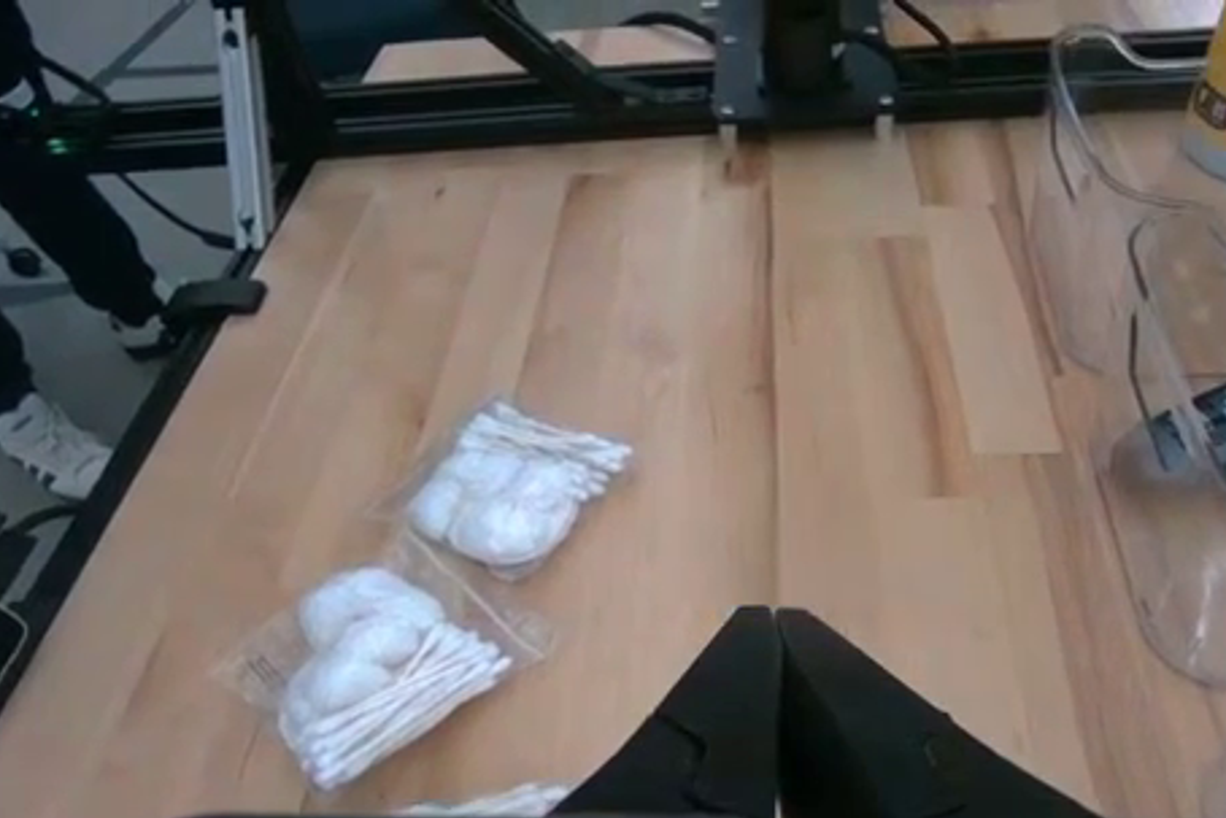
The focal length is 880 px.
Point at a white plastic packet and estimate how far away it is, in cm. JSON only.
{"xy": [395, 643], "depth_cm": 34.6}
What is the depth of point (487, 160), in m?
0.621
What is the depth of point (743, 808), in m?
0.060
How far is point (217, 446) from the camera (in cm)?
45.9
